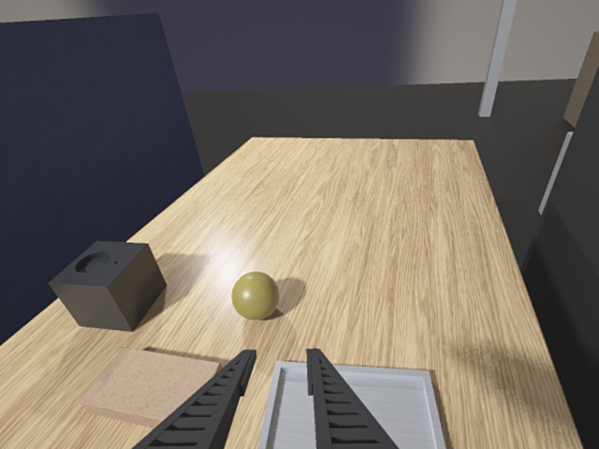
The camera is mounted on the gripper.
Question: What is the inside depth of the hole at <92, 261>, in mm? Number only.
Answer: 8

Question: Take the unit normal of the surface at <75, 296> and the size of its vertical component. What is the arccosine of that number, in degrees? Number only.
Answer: 90

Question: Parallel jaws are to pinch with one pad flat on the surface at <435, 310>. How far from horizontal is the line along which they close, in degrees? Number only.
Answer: 90

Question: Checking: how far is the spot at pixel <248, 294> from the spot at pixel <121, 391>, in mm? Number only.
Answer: 147

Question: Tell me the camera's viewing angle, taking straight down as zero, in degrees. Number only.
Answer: 56

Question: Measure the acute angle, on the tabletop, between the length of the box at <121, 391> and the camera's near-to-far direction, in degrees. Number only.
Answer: 74

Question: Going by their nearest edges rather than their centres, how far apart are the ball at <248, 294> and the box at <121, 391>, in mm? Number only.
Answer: 58

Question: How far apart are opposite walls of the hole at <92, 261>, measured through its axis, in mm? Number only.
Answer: 39

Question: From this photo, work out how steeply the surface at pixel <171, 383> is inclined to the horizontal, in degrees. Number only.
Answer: 0

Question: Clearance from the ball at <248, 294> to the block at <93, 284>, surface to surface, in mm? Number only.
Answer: 119

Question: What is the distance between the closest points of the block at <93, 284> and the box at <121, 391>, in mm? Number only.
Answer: 38

